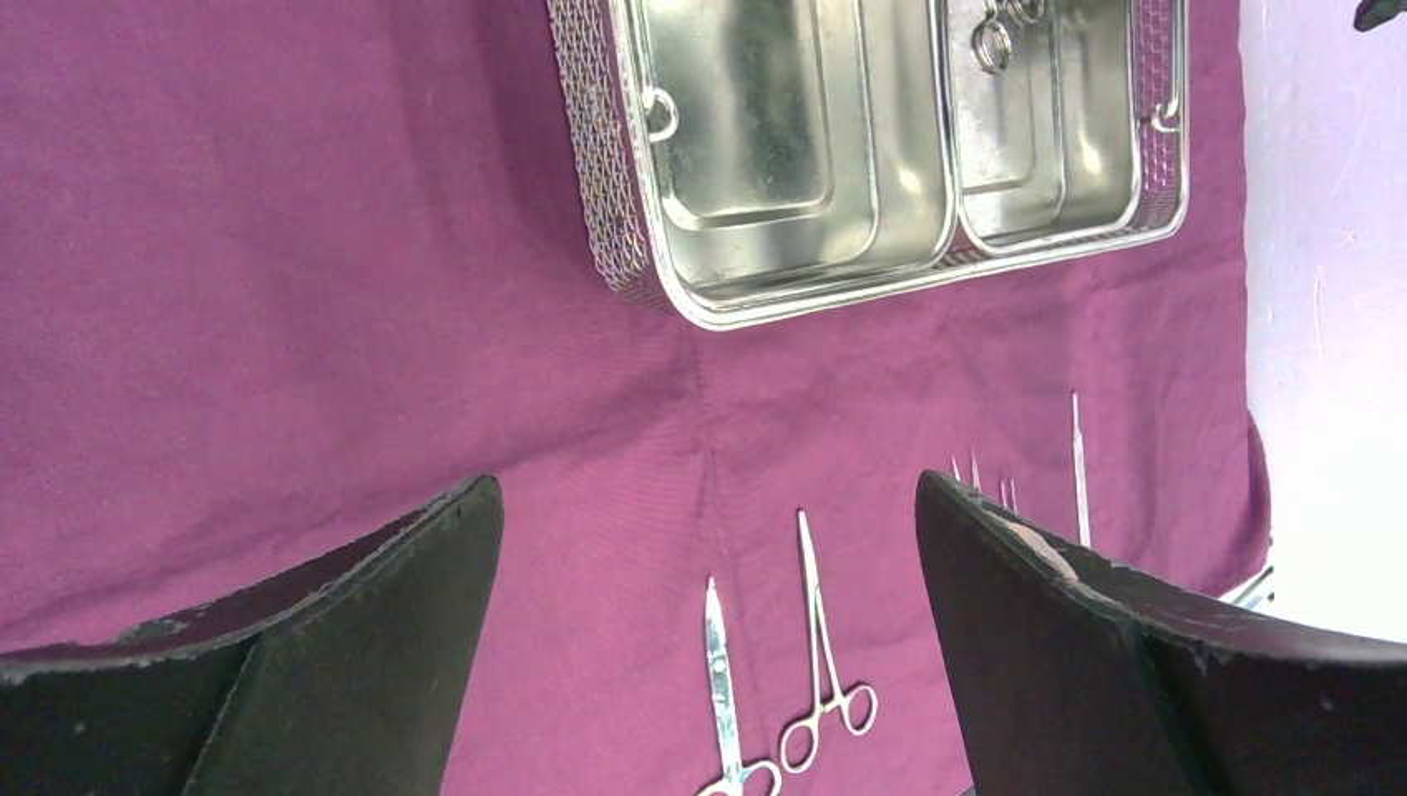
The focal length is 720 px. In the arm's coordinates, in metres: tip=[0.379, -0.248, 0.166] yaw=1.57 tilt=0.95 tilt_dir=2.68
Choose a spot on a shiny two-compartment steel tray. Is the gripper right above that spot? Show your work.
Shiny two-compartment steel tray: at (823, 166)
Spot straight below the gripper: (505, 428)
Gap right in the picture ~ 0.149 m
Gap up in the picture ~ 0.116 m
Picture right, in the arm's axes = (cos(yaw), sin(yaw)) = (cos(1.57), sin(1.57)) = (0.001, 1.000)
Picture up, in the arm's axes = (-sin(yaw), cos(yaw)) = (-1.000, 0.001)
Move = gap right * picture right + gap up * picture up = 0.149 * (0.001, 1.000) + 0.116 * (-1.000, 0.001) = (-0.116, 0.149) m
Goal = tip + move = (0.379, -0.248) + (-0.116, 0.149) = (0.263, -0.099) m
Length of the move = sqrt((-0.116)**2 + 0.149**2) = 0.189 m
Lined up (within 0.02 m)? 0.189 >= 0.02, so no
